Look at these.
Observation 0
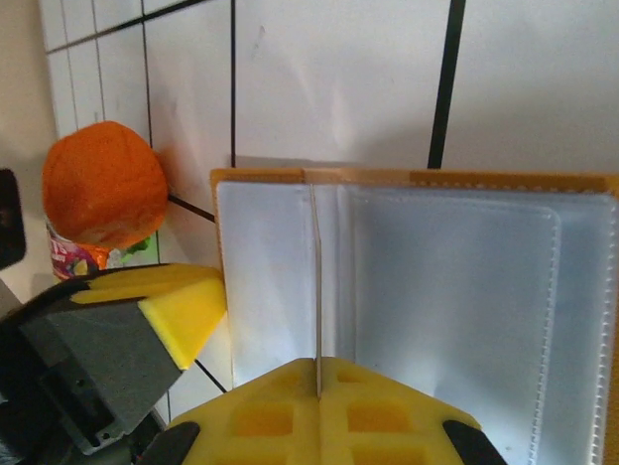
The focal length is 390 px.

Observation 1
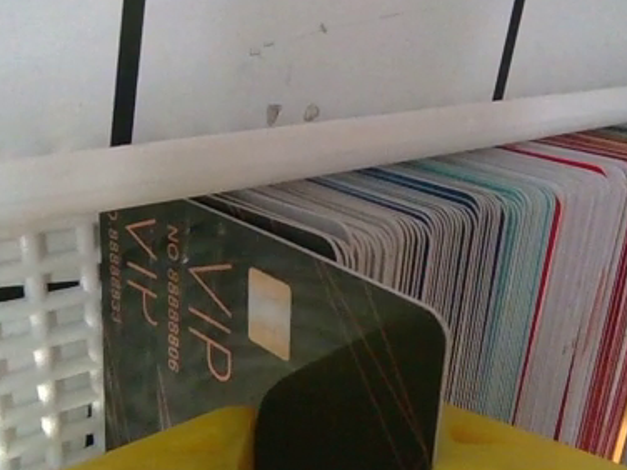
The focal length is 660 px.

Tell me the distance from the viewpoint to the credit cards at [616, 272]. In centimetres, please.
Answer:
12.3
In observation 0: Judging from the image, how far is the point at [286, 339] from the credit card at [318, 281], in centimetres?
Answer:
3.2
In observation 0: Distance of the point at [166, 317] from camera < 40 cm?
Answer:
Yep.
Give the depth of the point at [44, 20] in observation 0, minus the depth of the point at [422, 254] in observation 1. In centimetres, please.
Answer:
33.3
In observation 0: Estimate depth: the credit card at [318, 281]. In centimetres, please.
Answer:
13.0
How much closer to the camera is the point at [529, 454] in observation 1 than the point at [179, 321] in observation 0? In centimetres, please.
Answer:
8.4
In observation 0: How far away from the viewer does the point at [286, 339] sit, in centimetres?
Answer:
14.7
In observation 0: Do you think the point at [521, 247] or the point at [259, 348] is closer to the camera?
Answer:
point at [521, 247]
